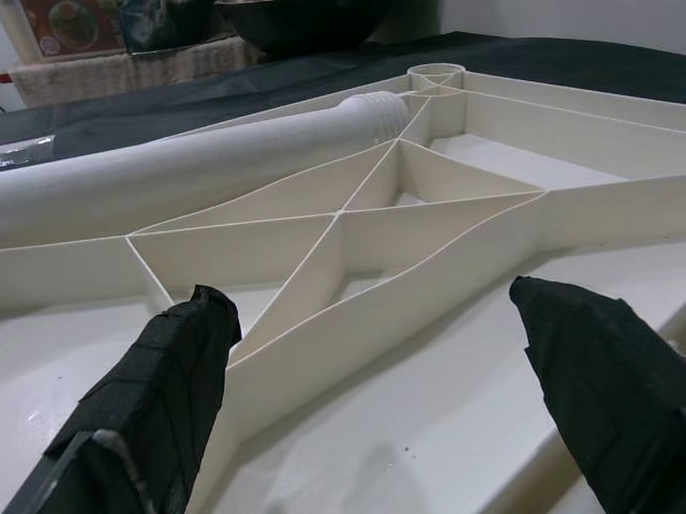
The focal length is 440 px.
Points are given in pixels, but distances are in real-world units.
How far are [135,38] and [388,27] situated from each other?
51.0cm

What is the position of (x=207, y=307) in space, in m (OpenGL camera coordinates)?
(-0.028, -0.011, -0.086)

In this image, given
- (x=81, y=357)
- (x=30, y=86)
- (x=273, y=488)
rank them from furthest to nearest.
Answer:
(x=30, y=86)
(x=81, y=357)
(x=273, y=488)

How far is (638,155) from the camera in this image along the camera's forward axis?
259 millimetres

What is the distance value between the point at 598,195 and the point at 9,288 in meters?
0.274

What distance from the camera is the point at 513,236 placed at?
0.196 meters

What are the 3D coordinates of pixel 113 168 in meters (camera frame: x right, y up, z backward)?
(-0.119, 0.042, -0.220)

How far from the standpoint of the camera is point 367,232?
203mm

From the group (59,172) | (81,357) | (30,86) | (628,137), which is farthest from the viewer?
(30,86)

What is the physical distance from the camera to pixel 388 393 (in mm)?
152

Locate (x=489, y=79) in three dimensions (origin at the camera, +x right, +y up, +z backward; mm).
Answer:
(122, 147, -374)

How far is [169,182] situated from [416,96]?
209mm

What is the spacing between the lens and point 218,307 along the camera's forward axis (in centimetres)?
9.2

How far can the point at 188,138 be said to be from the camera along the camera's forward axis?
0.795 feet

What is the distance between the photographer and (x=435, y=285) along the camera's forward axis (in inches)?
6.96

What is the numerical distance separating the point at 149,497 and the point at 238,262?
0.143 meters

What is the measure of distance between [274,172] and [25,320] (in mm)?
147

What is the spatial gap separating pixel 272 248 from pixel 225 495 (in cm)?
10.4

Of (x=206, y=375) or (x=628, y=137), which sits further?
(x=628, y=137)

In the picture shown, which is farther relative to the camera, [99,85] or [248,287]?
[99,85]

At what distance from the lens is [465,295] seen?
0.186m

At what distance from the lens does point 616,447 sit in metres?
0.066

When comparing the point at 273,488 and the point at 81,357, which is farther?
the point at 81,357
